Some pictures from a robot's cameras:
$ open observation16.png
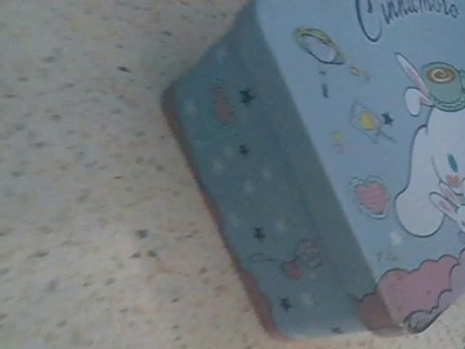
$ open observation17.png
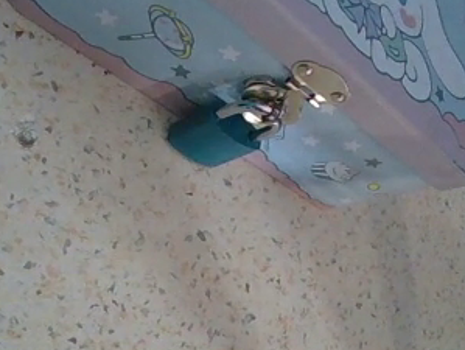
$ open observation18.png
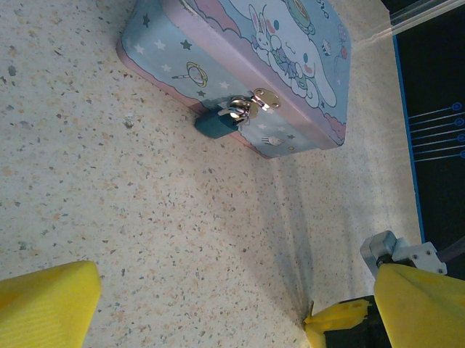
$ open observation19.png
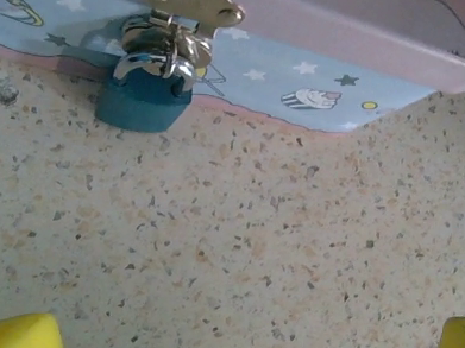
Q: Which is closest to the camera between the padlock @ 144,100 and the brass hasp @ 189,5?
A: brass hasp
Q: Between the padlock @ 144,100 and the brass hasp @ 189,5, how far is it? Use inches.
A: 1.5
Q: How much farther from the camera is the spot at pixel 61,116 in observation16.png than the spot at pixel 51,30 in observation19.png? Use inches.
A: 3.5
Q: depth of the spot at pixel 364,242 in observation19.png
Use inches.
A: 7.0
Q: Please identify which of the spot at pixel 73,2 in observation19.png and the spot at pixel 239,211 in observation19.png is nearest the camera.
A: spot at pixel 73,2 in observation19.png
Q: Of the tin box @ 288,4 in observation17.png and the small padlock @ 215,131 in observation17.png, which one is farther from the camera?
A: small padlock
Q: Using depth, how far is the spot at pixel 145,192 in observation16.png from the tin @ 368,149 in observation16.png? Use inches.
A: 3.6
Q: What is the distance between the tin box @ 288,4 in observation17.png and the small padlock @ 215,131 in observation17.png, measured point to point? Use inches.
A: 2.3
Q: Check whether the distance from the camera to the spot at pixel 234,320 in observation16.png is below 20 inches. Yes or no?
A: Yes
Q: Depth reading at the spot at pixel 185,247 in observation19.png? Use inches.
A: 6.0
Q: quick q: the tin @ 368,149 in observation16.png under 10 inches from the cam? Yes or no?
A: Yes
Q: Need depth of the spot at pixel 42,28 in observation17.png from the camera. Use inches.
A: 8.0
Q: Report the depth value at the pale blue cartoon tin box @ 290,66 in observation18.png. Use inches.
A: 7.5
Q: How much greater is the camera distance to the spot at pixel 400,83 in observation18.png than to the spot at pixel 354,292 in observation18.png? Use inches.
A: 13.0
